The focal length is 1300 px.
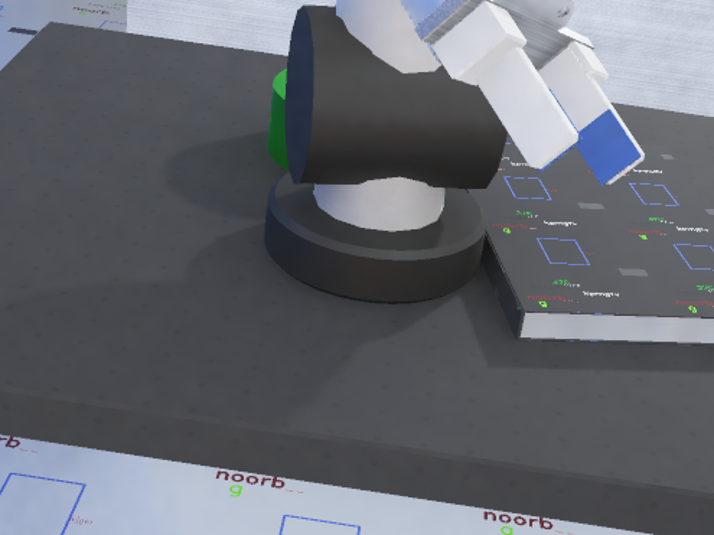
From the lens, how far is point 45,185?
83.4cm

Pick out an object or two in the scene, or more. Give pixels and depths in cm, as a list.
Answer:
- book (623, 258): 79.2 cm

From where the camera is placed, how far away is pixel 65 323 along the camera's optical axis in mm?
692

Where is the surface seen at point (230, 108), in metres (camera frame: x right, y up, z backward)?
(-0.096, 0.120, -0.983)

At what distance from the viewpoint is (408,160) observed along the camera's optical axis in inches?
28.53

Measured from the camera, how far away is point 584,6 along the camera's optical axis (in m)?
1.38

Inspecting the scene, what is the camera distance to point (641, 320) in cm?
73.7

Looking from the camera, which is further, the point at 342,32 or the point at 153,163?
the point at 153,163

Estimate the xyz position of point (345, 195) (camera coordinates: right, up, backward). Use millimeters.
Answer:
(-7, 42, -751)

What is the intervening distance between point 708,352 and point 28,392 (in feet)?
1.24

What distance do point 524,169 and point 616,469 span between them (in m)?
0.31

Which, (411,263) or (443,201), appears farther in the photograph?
(443,201)

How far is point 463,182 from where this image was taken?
75.0 centimetres

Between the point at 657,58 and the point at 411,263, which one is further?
the point at 657,58

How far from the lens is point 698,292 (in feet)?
2.51

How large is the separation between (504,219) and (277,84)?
19.6 cm

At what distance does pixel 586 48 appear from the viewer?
50.2 centimetres

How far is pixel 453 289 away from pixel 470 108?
111 millimetres
